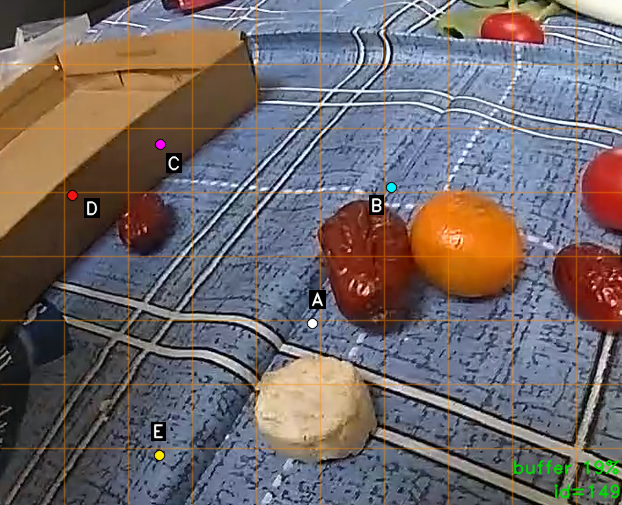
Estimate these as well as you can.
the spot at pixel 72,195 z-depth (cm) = 21.8
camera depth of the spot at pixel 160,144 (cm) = 25.0
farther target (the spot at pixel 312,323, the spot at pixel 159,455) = spot at pixel 312,323
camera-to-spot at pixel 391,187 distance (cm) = 21.5
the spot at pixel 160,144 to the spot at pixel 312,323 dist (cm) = 12.6
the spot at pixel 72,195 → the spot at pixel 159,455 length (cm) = 12.3
